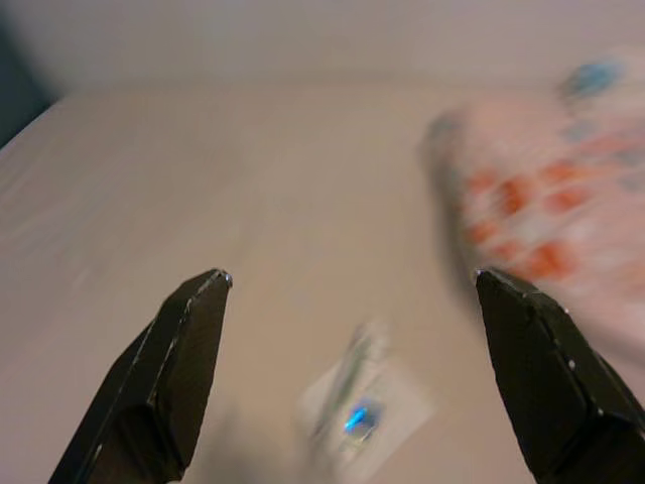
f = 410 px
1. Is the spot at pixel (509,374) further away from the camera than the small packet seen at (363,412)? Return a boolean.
false
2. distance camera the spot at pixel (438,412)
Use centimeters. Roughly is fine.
~38 cm
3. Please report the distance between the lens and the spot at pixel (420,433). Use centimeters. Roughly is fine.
~37 cm
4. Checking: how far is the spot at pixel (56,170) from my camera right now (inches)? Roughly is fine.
~33 in
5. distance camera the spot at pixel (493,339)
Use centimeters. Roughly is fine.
~10 cm
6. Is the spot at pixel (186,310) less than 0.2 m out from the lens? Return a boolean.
true
